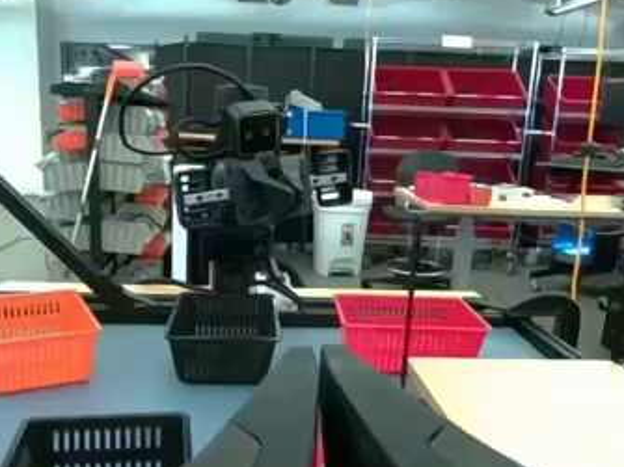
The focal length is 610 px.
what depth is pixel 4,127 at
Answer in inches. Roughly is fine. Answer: approx. 167 in
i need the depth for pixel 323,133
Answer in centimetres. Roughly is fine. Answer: approx. 372 cm
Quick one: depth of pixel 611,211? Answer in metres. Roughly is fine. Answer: approx. 2.53 m
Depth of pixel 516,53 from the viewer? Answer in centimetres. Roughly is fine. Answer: approx. 420 cm
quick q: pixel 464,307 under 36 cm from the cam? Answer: no
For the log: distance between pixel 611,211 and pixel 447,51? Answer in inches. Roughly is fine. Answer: approx. 79 in
